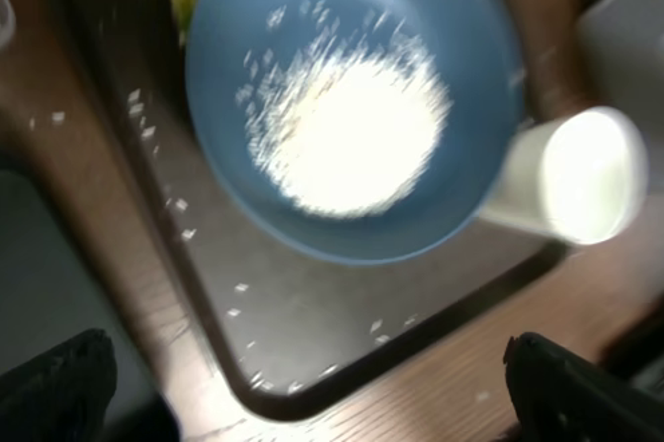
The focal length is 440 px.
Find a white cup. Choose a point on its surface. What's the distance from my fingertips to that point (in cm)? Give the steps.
Where the fingertips would meet: pixel (306, 356), depth ≈ 9.5 cm
White cup: pixel (570, 188), depth ≈ 25.9 cm
Forward = object depth - fingertip depth = 25.9 - 9.5 = 16.4 cm
Right of the fingertips ≈ 15.7 cm
Down from the fingertips ≈ -4.2 cm
Distance = √(forward² + right² + down²) = √(16.4² + 15.7² + (-4.2)²) = 23.1 cm
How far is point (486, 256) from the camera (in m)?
0.329
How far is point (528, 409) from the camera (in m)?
0.090
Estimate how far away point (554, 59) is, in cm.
35.4
